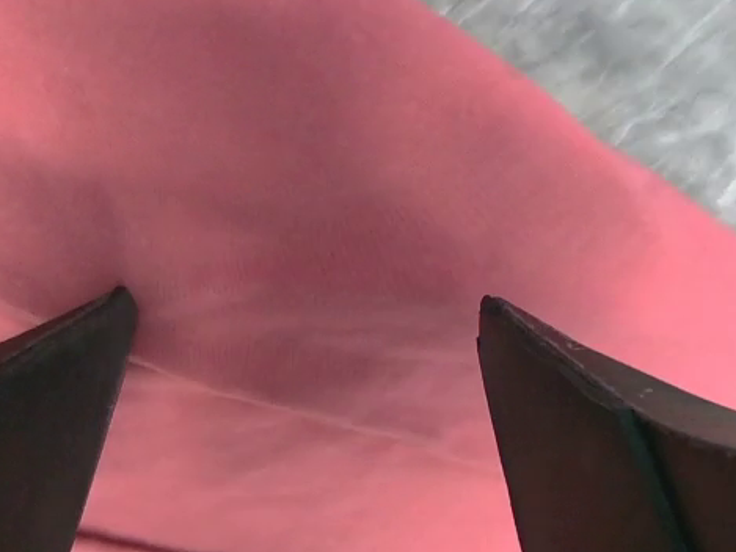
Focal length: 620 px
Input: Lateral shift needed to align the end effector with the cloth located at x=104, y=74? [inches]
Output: 1.6 to the left
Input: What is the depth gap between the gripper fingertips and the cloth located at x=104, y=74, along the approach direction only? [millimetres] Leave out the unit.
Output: 25
